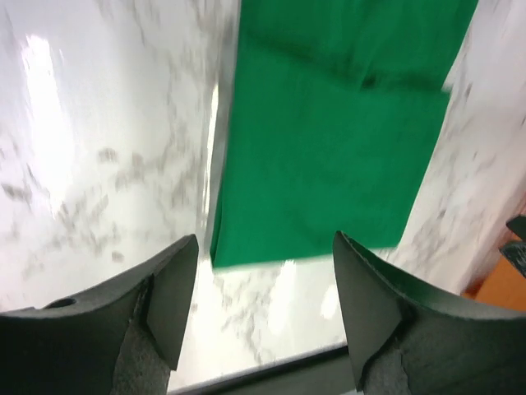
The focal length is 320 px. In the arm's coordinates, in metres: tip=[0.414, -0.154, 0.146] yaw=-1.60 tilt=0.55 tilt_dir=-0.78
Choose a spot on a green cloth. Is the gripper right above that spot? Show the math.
Green cloth: at (339, 107)
Going straight down, the gripper lands at: (201, 151)
Gap right in the picture ≈ 0.118 m
Gap up in the picture ≈ 0.026 m
Picture right, in the arm's axes = (cos(yaw), sin(yaw)) = (cos(-1.60), sin(-1.60)) = (-0.029, -1.000)
Picture up, in the arm's axes = (-sin(yaw), cos(yaw)) = (1.000, -0.029)
Move = gap right · picture right + gap up · picture up = 0.118 · (-0.029, -1.000) + 0.026 · (1.000, -0.029) = (0.023, -0.119) m
Target = tip + move = (0.414, -0.154) + (0.023, -0.119) = (0.437, -0.273) m
Length of the move = √(0.023² + (-0.119)²) = 0.121 m
Lined up (within 0.02 m)? 0.121 ≥ 0.02, so no
